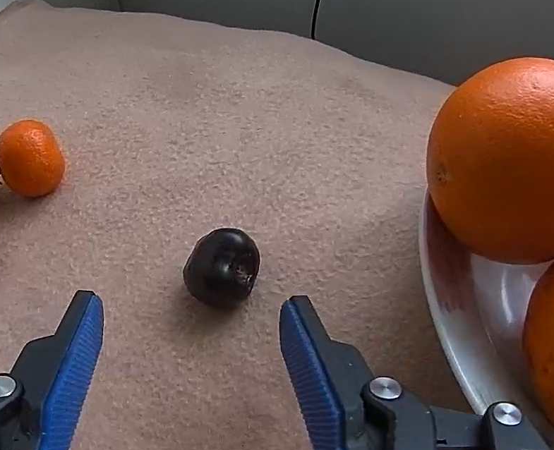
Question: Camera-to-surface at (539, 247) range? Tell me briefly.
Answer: Depth: 113 millimeters.

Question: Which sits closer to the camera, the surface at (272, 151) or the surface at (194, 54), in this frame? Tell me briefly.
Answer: The surface at (272, 151) is closer.

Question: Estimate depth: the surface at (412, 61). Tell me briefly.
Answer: Looks like 377 millimeters.

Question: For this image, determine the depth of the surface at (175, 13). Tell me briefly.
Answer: 448 millimeters or so.

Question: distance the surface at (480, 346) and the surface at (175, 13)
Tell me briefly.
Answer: I'd say 465 millimeters.

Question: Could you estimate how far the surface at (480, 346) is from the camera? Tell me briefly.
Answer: Somewhere near 123 millimeters.

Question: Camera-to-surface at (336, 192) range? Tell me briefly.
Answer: About 185 millimeters.

